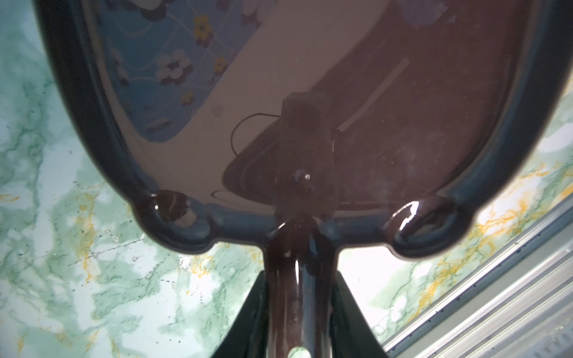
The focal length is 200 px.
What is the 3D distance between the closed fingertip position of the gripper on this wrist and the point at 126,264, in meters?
0.147

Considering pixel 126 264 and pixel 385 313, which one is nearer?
pixel 126 264

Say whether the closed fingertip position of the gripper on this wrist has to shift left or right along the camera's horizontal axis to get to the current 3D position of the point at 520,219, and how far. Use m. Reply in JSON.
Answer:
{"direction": "right", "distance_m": 0.188}

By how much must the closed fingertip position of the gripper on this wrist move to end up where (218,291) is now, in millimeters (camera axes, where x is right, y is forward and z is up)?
(-66, 76, -48)

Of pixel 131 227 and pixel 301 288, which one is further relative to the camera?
pixel 131 227

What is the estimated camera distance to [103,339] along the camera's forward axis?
0.175 m

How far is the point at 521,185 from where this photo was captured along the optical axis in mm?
159

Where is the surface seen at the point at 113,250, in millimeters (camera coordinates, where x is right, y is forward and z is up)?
(-140, 151, -59)

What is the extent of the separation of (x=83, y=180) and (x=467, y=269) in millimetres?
312

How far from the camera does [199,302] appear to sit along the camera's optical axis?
0.172 m

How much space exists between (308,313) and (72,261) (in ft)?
0.635

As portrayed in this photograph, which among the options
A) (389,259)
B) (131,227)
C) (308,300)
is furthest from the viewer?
(389,259)

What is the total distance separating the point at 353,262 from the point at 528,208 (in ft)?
0.494

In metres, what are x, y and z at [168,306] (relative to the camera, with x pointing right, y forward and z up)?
(-0.110, 0.171, -0.111)

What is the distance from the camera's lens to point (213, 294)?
0.170 meters

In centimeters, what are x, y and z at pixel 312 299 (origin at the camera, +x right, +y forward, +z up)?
(0.5, 7.0, -4.3)

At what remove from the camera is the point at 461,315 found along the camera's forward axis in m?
0.208

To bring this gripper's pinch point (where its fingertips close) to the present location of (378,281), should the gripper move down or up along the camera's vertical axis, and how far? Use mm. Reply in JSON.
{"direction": "down", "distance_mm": 45}

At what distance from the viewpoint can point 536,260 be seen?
18.6 cm

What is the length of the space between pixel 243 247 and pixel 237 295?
0.155ft

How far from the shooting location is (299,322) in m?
0.065

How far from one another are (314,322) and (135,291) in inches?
6.99

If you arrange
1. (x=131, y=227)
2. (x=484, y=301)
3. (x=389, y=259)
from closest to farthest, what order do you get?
(x=131, y=227) → (x=389, y=259) → (x=484, y=301)

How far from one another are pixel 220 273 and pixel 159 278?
1.91 inches

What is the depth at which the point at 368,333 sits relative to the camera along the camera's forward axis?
0.171 feet

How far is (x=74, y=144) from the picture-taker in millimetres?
127

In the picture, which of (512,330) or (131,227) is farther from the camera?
(512,330)
